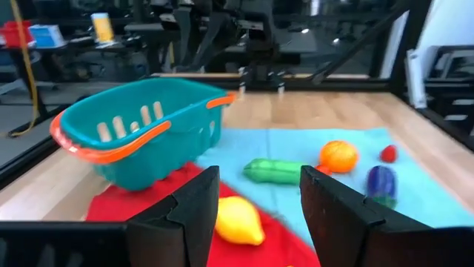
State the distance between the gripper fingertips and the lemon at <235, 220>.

~5.6 in

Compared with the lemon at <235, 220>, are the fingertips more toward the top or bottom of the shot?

top

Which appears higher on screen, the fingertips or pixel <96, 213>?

the fingertips

